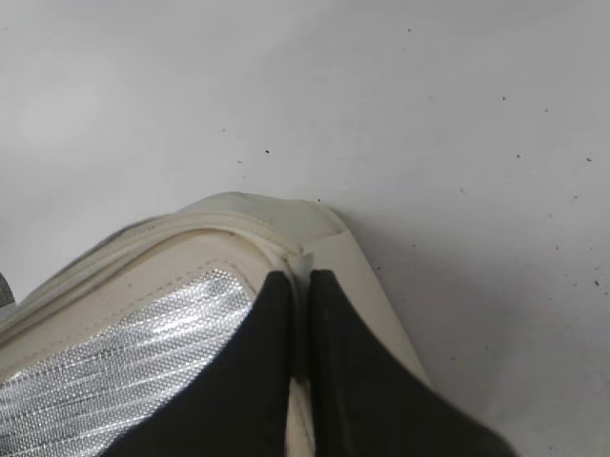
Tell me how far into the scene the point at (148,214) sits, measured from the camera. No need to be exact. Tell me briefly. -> The point at (148,214) lies at roughly 11 in from the camera.
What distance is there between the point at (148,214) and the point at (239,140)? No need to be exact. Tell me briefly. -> As the crow flies, the point at (148,214) to the point at (239,140) is 3 in.
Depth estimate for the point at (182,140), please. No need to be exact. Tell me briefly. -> The estimated depth of the point at (182,140) from the camera is 11 in.
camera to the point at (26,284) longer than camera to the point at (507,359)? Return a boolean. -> true
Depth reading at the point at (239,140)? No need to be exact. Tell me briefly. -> The depth of the point at (239,140) is 11 in.
